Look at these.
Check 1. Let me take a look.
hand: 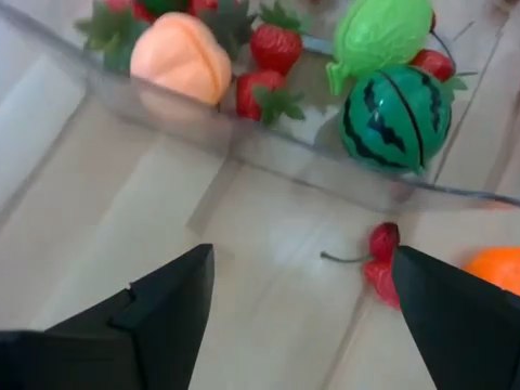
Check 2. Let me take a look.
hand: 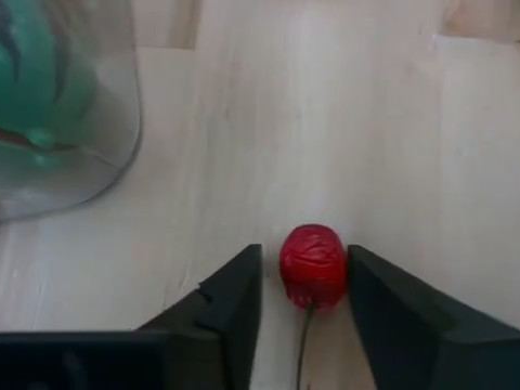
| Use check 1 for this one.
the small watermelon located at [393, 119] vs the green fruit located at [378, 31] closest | small watermelon |
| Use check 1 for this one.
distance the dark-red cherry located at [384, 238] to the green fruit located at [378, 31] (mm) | 123 |
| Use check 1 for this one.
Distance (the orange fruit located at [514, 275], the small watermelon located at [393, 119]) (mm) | 119 |
